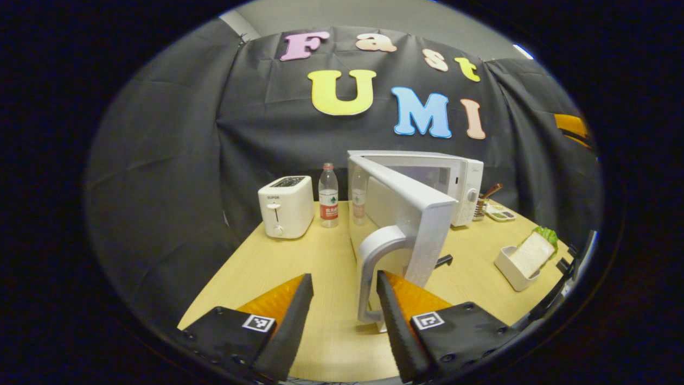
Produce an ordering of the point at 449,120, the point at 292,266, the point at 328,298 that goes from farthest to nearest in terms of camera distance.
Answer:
the point at 449,120
the point at 292,266
the point at 328,298

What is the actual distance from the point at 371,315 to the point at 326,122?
32.20 inches

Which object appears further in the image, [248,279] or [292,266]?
[292,266]

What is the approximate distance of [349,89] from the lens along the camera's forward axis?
2.410 ft

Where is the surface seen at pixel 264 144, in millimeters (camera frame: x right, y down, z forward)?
(-374, -264, 750)

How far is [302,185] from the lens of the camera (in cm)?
54.7

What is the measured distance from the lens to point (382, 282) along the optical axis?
0.398ft

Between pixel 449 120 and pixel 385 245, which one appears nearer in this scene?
pixel 385 245

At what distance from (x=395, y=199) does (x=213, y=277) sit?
466 millimetres

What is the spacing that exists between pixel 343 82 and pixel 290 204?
73.8cm

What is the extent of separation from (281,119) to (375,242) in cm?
80.3

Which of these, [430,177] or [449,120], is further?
[449,120]

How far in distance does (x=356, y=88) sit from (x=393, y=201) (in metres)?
0.839

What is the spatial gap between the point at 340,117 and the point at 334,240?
0.624 metres

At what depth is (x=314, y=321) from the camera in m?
0.227

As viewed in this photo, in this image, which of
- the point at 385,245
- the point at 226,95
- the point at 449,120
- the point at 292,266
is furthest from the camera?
the point at 449,120

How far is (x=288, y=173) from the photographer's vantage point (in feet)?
2.653

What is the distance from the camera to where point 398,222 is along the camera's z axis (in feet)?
0.495

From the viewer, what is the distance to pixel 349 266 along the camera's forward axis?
1.285 feet

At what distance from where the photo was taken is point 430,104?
2.536 ft

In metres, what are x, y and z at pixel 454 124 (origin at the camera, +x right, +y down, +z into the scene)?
(0.674, -0.468, 0.803)

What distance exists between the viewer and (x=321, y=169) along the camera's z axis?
818 millimetres

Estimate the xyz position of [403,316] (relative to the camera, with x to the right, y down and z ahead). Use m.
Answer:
(0.036, 0.081, 0.070)
